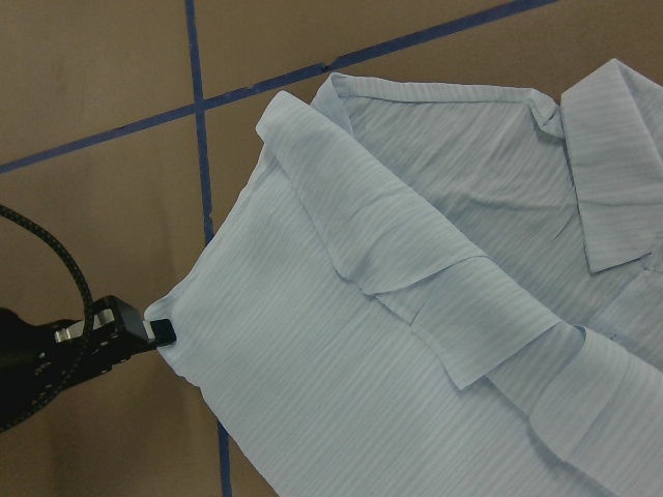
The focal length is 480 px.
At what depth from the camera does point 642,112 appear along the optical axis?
0.307 m

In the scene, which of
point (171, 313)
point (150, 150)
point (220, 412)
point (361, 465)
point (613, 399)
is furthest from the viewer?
point (150, 150)

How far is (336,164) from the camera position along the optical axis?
37.7 centimetres

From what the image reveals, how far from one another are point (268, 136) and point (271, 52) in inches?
3.11

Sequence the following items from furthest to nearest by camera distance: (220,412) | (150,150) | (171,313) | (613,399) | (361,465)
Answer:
1. (150,150)
2. (171,313)
3. (220,412)
4. (361,465)
5. (613,399)

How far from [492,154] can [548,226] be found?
62mm

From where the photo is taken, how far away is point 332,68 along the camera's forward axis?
391 millimetres

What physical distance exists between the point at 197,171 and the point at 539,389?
0.325 meters

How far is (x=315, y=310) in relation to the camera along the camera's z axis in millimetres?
377

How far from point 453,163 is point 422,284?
9.1 cm

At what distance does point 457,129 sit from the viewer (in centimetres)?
34.7

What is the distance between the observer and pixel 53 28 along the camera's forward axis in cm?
52.0

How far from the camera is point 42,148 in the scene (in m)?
0.510

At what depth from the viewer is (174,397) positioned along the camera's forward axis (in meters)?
0.421

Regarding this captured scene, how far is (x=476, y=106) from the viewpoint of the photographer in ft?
1.128

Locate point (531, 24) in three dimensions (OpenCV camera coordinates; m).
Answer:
(0.140, -0.157, 0.336)

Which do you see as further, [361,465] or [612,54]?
[361,465]

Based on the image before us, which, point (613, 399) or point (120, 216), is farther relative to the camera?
point (120, 216)

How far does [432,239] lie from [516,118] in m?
0.102

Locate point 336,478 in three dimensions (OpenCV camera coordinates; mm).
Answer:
(3, 174, 358)

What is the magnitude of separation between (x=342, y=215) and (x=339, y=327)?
8.7cm

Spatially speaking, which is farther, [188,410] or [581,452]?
[188,410]

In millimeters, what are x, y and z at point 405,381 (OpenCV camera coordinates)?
(53, 98, 347)
